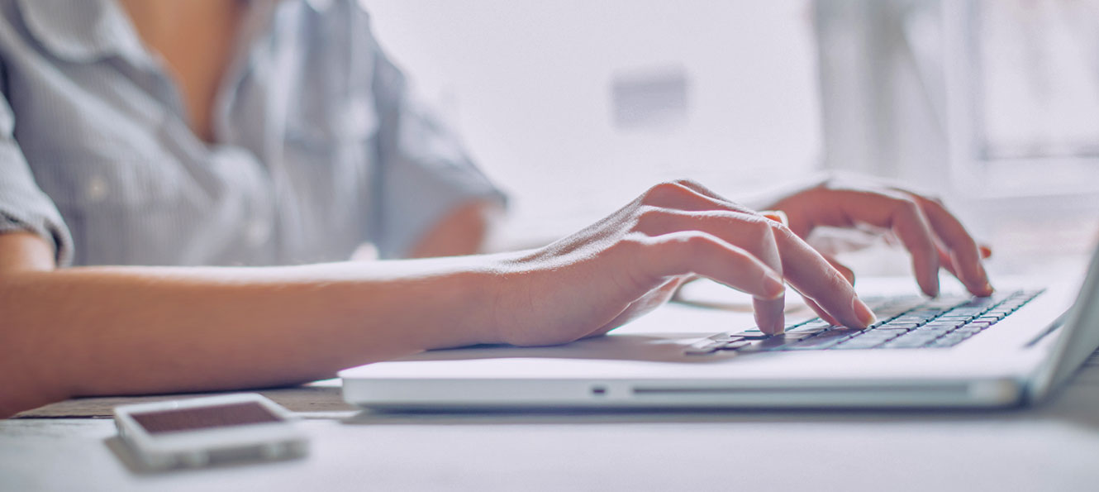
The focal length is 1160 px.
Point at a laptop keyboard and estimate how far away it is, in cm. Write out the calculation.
Location: (887, 327)
Edges: (686, 350), (1039, 291)
Size in pixels = sqrt((1039 - 686)^2 + (350 - 291)^2) = 358 px
Actual size ≈ 21.5 cm
Depth = focal length * actual size / size in pixels = 1160 * 21.5 / 358 = 69.7 cm
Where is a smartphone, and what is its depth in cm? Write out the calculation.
Location: (209, 431)
Edges: (119, 431), (303, 432)
Size in pixels = sqrt((303 - 119)^2 + (432 - 431)^2) = 184 px
Actual size ≈ 8.8 cm
Depth = focal length * actual size / size in pixels = 1160 * 8.8 / 184 = 55.5 cm
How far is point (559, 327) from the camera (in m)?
0.726
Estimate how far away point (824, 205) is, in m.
0.999
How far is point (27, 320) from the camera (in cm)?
79.2
